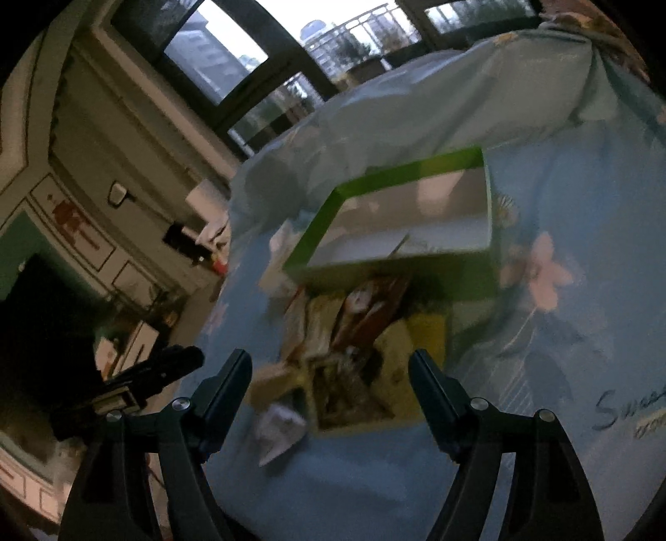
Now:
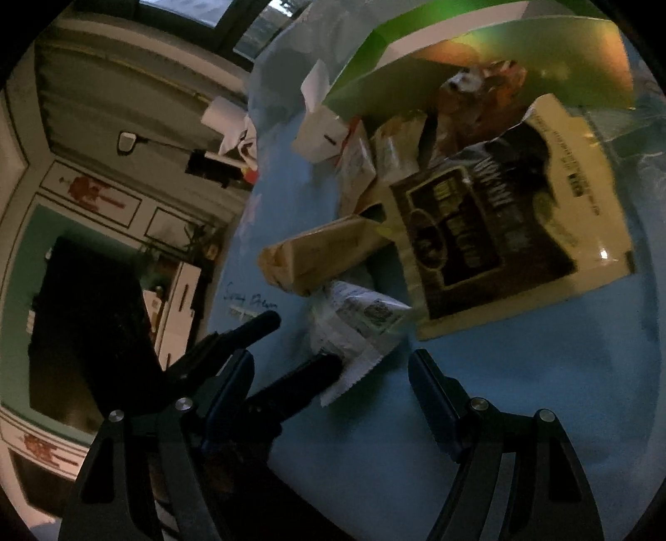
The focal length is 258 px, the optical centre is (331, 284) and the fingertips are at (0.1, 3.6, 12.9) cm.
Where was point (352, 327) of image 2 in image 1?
[278, 427]
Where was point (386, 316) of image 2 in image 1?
[294, 425]
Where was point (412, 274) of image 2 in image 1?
[311, 405]
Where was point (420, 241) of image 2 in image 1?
[316, 390]
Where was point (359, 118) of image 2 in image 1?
[303, 286]
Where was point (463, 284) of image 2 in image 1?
[334, 415]
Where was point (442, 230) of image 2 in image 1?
[326, 388]
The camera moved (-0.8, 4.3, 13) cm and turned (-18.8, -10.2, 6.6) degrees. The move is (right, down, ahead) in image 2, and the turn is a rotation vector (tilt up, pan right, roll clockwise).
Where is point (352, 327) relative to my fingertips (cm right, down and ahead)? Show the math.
Same point in image 1: (278, 427)
Lens distortion: too large to triangulate
Depth ≈ 12.8 cm
Right of the camera = (x - centre x) · depth / focal length = (352 - 331) · 12.8 / 258 = 1.0 cm
Down from the camera = (y - centre y) · depth / focal length = (327 - 284) · 12.8 / 258 = 2.1 cm
Offset = (right, down, depth) - fingertips = (1.0, 2.1, 12.8) - (0.1, 3.6, 12.9) = (0.9, -1.5, -0.1) cm
Between the fingers? maybe
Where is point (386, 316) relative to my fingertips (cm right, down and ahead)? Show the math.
Same point in image 1: (294, 425)
Lens distortion: too large to triangulate
Depth ≈ 12.2 cm
Right of the camera = (x - centre x) · depth / focal length = (386 - 331) · 12.2 / 258 = 2.6 cm
Down from the camera = (y - centre y) · depth / focal length = (316 - 284) · 12.2 / 258 = 1.5 cm
Offset = (right, down, depth) - fingertips = (2.6, 1.5, 12.2) - (0.1, 3.6, 12.9) = (2.5, -2.1, -0.7) cm
Between the fingers? no
